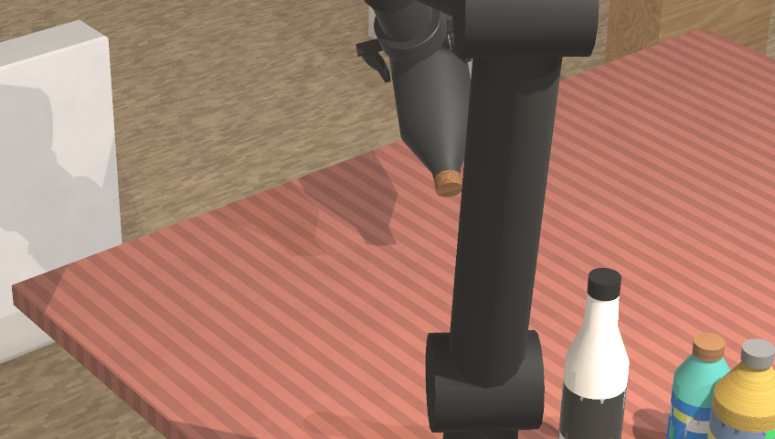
- the bottle at (596, 366) depth value: 5.4 ft.
- 3D dist the bottle at (596, 366) to the point at (769, 14): 5.7 ft.
- straight-line distance the point at (506, 322) to the point at (182, 412): 1.5 ft.
- distance from the point at (551, 210) to the point at (260, 306): 1.3 ft.
- lens-to-point at (736, 386) distance: 5.4 ft.
- lens-to-point at (506, 322) distance: 4.9 ft.
